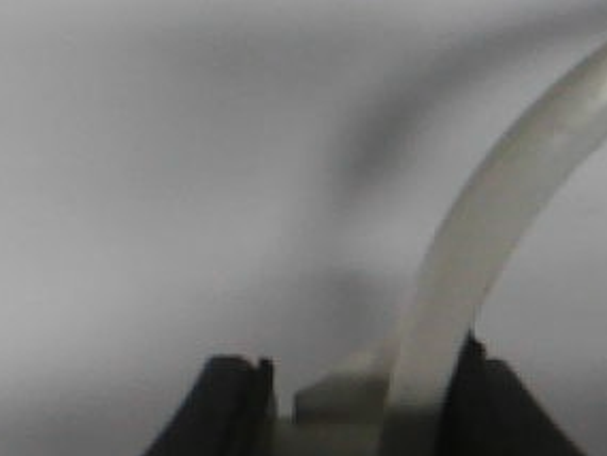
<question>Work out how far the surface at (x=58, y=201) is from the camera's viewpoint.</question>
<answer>Its depth is about 0.179 meters.</answer>
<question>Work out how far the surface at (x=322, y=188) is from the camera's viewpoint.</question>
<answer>Its depth is about 0.183 meters.</answer>
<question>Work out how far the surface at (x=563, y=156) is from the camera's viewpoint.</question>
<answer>Its depth is about 0.108 meters.</answer>
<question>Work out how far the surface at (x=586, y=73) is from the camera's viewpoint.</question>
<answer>Its depth is about 0.109 meters.</answer>
